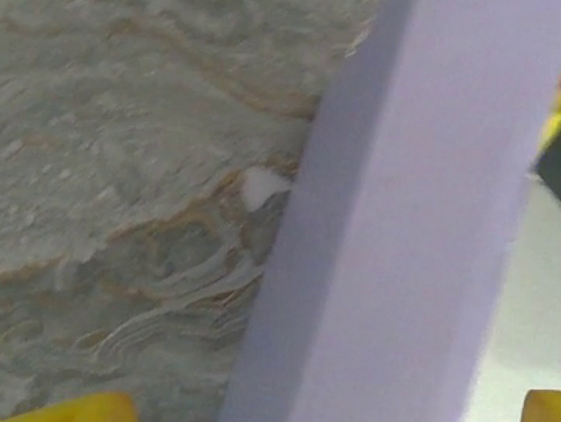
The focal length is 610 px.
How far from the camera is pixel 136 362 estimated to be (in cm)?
25.7

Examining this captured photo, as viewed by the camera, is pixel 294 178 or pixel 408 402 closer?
pixel 408 402

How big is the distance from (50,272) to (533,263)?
21.7cm

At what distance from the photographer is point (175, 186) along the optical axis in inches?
10.38

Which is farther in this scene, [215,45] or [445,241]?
[215,45]

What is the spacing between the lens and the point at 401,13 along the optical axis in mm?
140

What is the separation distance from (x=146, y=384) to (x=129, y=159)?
94 millimetres

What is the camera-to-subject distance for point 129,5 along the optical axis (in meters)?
0.266

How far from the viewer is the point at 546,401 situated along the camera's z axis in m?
0.082

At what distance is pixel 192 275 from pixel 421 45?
0.161 m

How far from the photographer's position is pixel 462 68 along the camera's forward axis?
132 mm

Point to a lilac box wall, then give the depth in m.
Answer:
[402,260], 0.128 m

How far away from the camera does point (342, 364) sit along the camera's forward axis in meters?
0.125

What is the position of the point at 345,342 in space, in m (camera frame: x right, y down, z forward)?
(0.014, 0.027, 0.126)

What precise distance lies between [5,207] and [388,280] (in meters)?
0.186

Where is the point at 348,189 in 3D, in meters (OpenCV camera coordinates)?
(0.015, -0.005, 0.135)

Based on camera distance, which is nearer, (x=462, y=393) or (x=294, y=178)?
(x=462, y=393)

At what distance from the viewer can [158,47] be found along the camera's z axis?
0.874 ft
